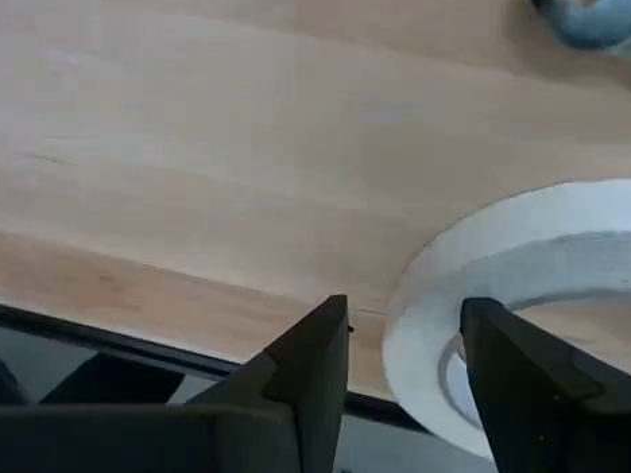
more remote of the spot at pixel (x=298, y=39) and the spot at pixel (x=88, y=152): spot at pixel (x=88, y=152)
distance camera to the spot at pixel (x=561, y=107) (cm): 8
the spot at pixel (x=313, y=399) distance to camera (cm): 7
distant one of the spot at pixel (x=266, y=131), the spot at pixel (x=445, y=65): spot at pixel (x=266, y=131)
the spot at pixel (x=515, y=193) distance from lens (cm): 10
